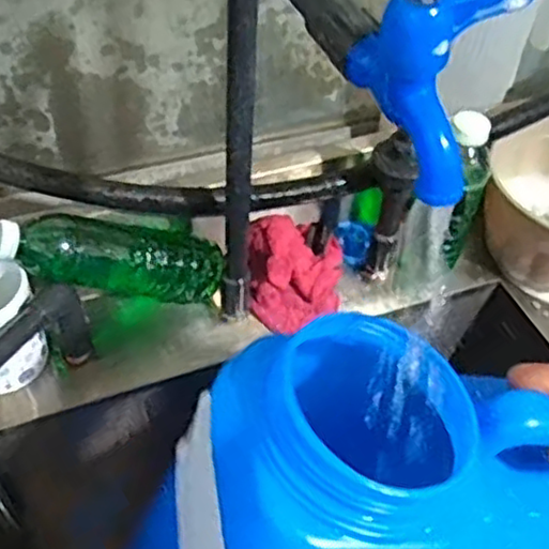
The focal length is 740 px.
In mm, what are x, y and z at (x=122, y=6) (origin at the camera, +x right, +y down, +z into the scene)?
(-137, -241, 667)

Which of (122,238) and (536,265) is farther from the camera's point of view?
(536,265)

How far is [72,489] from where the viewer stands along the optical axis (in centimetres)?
88.6

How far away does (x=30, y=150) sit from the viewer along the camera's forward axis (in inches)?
28.76

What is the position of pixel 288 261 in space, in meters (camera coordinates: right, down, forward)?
(0.013, -0.012, 0.681)

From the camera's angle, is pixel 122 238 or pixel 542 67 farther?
pixel 542 67

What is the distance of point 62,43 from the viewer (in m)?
0.671

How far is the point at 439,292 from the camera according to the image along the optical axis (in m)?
0.736

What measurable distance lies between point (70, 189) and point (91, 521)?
0.469 m

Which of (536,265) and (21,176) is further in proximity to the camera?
(536,265)

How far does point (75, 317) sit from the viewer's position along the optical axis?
619 mm

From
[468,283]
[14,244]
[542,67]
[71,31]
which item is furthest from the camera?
[542,67]

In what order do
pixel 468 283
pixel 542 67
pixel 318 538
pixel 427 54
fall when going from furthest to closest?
pixel 542 67
pixel 468 283
pixel 318 538
pixel 427 54

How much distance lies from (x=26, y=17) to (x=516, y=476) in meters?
0.544

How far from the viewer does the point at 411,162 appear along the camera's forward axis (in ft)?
2.001

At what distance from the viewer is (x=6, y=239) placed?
22.67 inches

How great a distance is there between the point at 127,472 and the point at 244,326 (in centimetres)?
32.5

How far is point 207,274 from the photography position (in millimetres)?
668

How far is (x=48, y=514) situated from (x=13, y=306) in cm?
39.0

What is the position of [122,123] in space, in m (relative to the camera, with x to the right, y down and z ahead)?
(-0.156, -0.154, 0.756)

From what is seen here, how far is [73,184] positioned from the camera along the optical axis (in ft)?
1.985

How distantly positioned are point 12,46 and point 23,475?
1.608 ft

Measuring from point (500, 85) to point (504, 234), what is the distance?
196 mm
